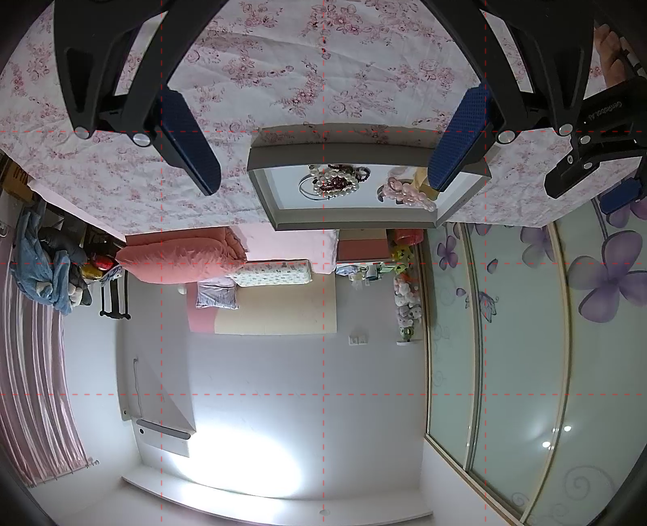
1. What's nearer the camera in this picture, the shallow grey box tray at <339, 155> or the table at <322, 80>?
table
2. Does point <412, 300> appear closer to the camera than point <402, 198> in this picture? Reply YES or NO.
NO
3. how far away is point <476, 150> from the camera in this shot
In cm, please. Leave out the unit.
6.9
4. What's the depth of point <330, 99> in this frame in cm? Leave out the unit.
20.9
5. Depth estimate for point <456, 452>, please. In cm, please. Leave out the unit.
134.9
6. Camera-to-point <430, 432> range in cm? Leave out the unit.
188.8
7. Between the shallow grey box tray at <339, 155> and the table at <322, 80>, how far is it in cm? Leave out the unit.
9.6
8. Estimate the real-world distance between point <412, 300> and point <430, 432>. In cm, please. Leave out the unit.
139.3
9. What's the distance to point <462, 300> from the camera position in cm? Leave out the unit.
160.1
